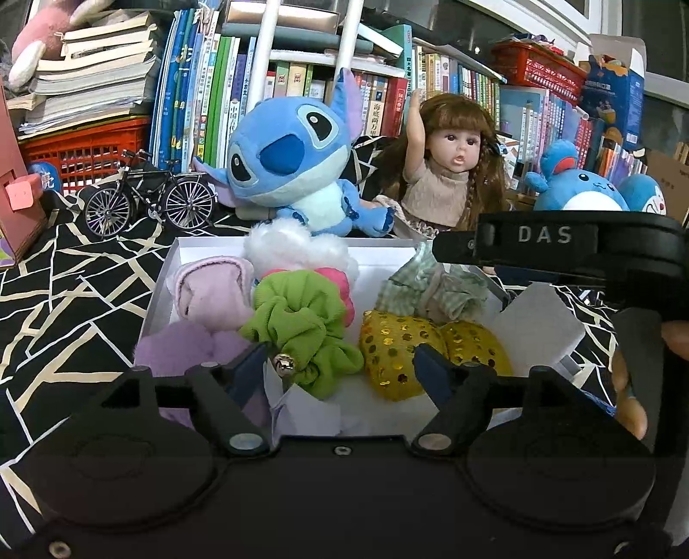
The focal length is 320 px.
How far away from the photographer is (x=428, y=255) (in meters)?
0.25

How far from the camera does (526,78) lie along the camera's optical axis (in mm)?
492

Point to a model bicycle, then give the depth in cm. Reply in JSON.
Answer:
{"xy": [151, 198], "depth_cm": 35.4}

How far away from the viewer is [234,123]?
0.40 m

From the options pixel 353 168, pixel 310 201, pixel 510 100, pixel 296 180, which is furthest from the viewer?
pixel 510 100

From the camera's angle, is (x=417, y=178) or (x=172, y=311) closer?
(x=172, y=311)

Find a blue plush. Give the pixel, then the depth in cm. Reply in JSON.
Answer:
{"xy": [284, 155], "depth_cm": 30.9}

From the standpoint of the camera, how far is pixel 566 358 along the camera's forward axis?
209 mm

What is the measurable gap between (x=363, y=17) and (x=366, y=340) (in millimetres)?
521

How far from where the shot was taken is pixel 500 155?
386mm

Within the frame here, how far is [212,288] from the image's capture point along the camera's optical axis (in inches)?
8.04

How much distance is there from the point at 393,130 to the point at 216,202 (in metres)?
0.28

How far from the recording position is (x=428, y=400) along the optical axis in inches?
7.68

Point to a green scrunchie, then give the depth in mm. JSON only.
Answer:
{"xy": [302, 323], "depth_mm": 188}

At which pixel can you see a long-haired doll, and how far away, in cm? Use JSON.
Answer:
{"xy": [452, 172], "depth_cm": 38.9}

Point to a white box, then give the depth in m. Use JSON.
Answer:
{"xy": [207, 246], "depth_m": 0.287}

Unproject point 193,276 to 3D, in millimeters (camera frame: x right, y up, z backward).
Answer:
(-102, -3, -203)

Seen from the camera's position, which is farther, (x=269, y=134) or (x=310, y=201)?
(x=310, y=201)

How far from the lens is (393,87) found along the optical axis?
0.42m

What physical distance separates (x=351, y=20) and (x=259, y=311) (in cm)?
39.8

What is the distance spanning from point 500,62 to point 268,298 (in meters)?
0.70

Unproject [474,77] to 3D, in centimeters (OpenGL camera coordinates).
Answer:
(24.5, 36.1, -48.0)
